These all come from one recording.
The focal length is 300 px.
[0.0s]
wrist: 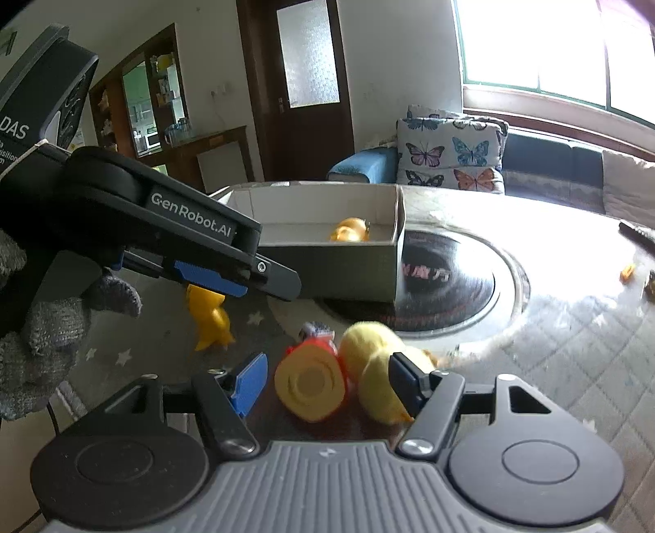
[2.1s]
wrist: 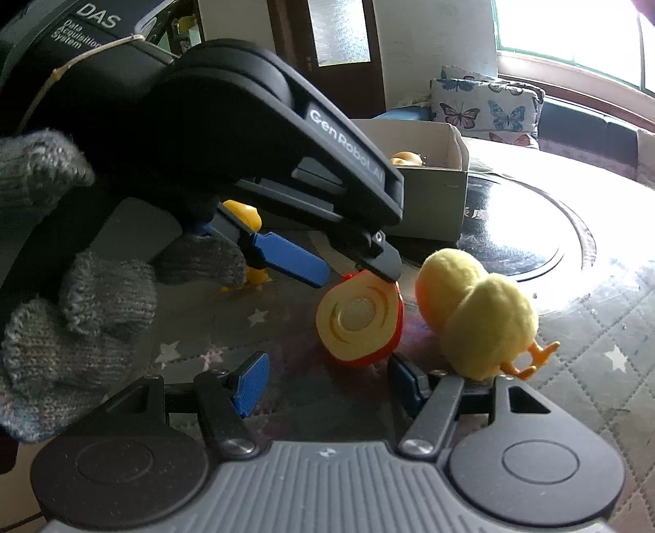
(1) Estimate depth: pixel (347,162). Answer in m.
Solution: ~0.079 m
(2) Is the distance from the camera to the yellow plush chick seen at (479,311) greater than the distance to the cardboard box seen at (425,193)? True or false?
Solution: false
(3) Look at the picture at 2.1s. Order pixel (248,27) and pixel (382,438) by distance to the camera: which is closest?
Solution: pixel (382,438)
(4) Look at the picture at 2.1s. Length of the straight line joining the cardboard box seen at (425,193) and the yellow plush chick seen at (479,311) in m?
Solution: ~0.141 m
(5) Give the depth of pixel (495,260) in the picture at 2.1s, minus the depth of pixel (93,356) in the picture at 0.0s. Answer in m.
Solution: -0.059 m
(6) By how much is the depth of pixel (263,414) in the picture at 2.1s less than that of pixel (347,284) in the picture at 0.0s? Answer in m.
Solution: 0.162 m
